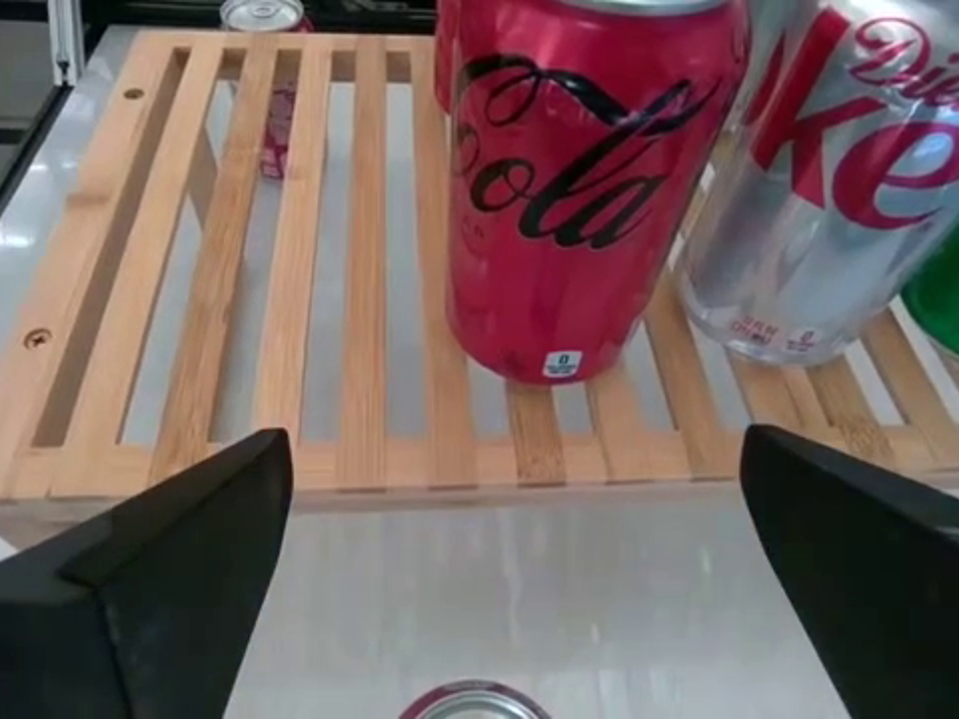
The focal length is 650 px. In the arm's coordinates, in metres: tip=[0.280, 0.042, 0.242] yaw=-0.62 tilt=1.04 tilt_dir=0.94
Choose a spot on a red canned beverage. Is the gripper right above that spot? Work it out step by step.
Red canned beverage: at (596, 80)
Going straight down, the gripper lands at: (490, 615)
Error right in the image ≈ 0.014 m
Error up in the image ≈ 0.064 m
Image right, in the arm's axes = (cos(yaw), sin(yaw)) = (cos(-0.62), sin(-0.62)) = (0.814, -0.581)
Image up, in the arm's axes = (-sin(yaw), cos(yaw)) = (0.581, 0.814)
Move = error right × image right + error up × image up = 0.014 × (0.814, -0.581) + 0.064 × (0.581, 0.814) = (0.049, 0.044) m
New position = tip + move = (0.280, 0.042) + (0.049, 0.044) = (0.329, 0.086) m
Distance to move = √(0.049² + 0.044²) = 0.066 m
Lined up (within 0.02 m)? 0.066 ≥ 0.02, so no
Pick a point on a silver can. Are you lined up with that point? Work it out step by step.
Silver can: at (912, 90)
Going straight down, the gripper lands at: (490, 615)
Error right in the image ≈ 0.087 m
Error up in the image ≈ 0.079 m
Image right, in the arm's axes = (cos(yaw), sin(yaw)) = (cos(-0.62), sin(-0.62)) = (0.814, -0.581)
Image up, in the arm's axes = (-sin(yaw), cos(yaw)) = (0.581, 0.814)
Move = error right × image right + error up × image up = 0.087 × (0.814, -0.581) + 0.079 × (0.581, 0.814) = (0.117, 0.014) m
New position = tip + move = (0.280, 0.042) + (0.117, 0.014) = (0.397, 0.056) m
Distance to move = √(0.117² + 0.014²) = 0.118 m
Lined up (within 0.02 m)? 0.118 ≥ 0.02, so no
